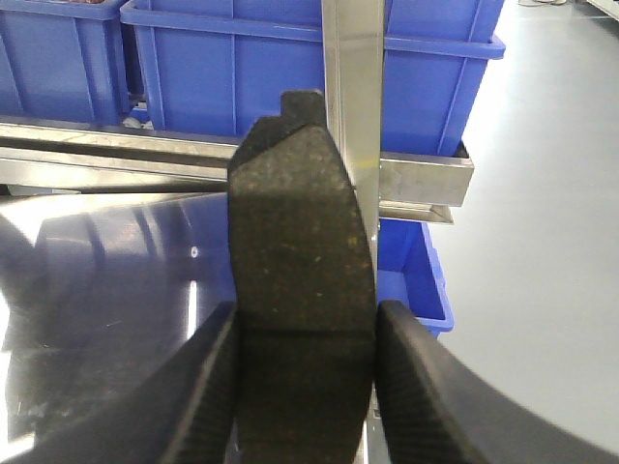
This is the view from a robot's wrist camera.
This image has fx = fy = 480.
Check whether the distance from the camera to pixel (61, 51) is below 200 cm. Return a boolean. true
